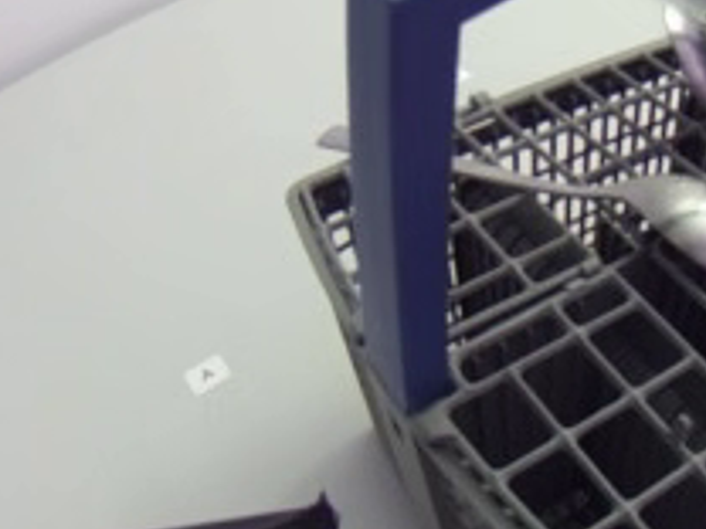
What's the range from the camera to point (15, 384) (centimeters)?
It's about 34.7cm away.

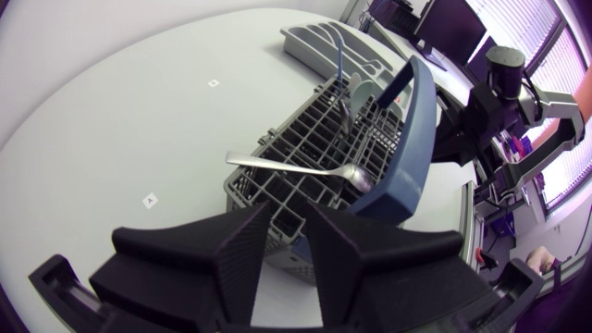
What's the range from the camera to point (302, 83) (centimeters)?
It's about 43.0cm away.

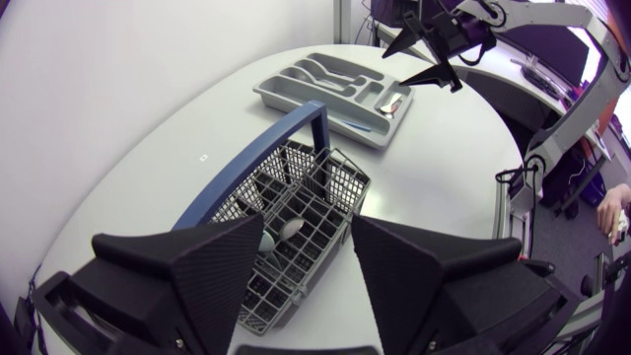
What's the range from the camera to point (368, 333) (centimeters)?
It's about 23.4cm away.

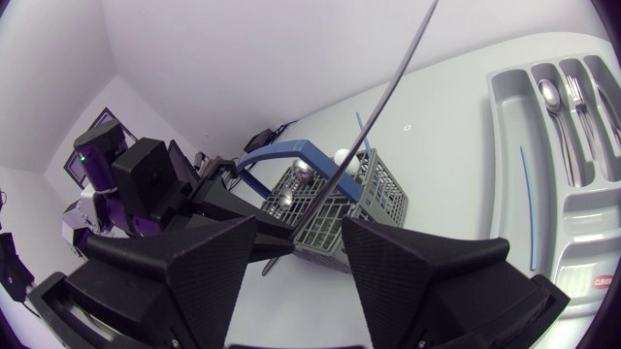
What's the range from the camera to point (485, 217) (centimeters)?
It's about 19.9cm away.

